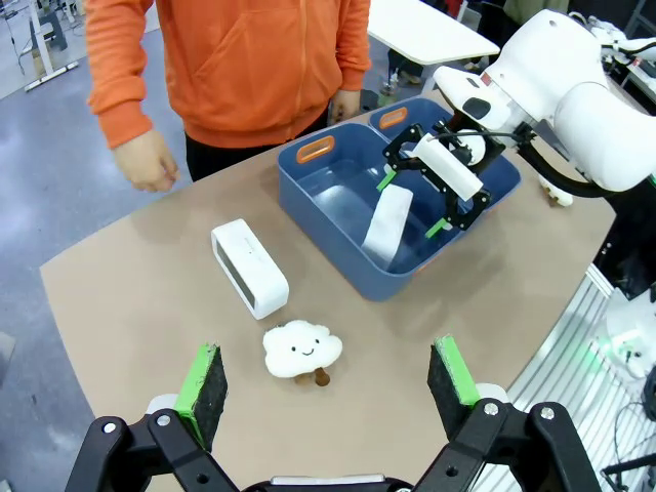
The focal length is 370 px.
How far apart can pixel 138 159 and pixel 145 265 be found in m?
0.162

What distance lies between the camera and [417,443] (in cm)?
44.7

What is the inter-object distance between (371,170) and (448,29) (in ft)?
3.474

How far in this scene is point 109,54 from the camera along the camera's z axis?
0.407 metres

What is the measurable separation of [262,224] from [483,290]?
0.387m

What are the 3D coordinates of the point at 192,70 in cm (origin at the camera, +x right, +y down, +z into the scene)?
(-23.0, -30.8, 55.1)

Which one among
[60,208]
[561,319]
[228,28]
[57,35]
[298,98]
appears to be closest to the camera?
[228,28]

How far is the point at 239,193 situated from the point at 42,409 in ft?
4.252

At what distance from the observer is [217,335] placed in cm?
48.7

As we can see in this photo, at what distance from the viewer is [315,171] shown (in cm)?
66.3

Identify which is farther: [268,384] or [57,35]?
[57,35]

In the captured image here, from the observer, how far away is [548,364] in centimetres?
70.4

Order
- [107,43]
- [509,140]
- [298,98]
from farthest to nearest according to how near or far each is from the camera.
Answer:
[298,98], [107,43], [509,140]

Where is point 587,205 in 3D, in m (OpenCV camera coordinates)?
(0.676, -0.120, 0.797)

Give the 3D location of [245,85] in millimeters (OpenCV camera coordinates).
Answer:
(-143, -288, 591)

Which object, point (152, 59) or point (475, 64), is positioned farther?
point (475, 64)

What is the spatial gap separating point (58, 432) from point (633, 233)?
2.746m

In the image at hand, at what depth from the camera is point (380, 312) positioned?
547 mm

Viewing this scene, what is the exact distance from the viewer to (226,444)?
411mm

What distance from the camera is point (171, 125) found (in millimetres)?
1980

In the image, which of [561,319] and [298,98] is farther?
[561,319]

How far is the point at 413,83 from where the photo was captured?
253.7cm

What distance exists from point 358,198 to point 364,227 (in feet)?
0.206
